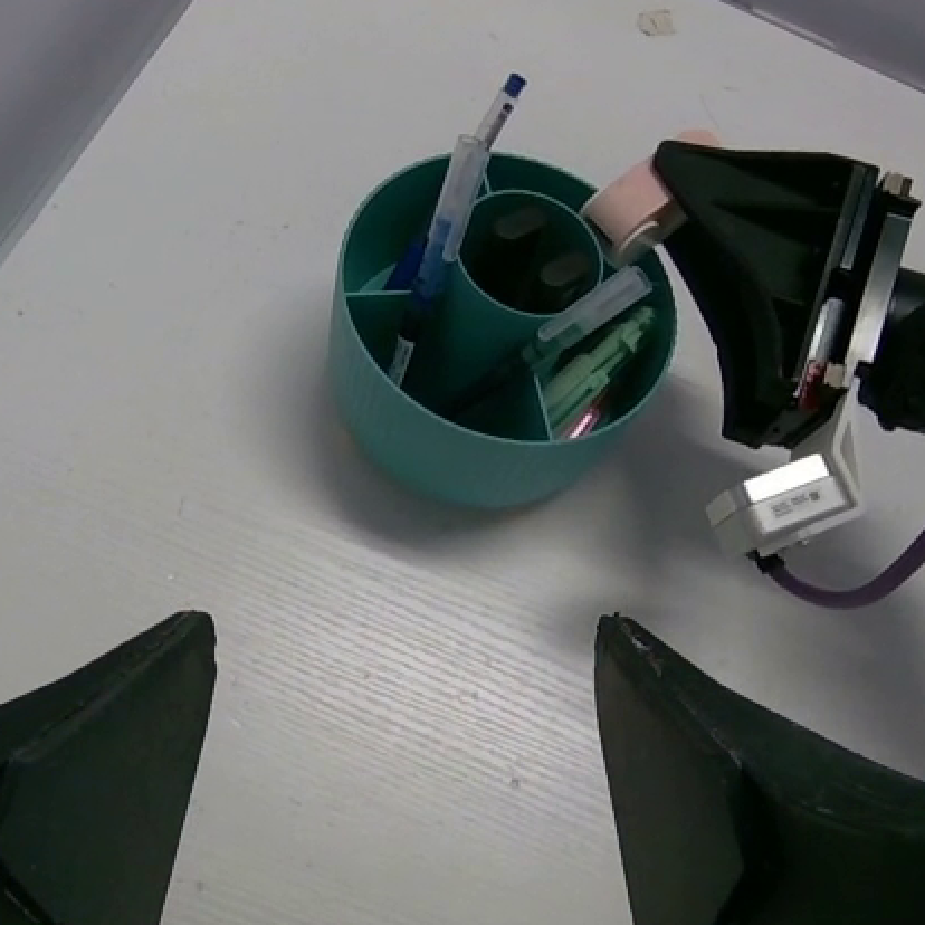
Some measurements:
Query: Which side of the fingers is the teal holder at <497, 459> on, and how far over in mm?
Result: right 31 mm
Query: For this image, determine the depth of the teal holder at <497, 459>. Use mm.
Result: 362 mm
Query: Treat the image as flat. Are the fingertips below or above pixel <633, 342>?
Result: below
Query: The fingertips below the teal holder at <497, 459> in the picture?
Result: yes
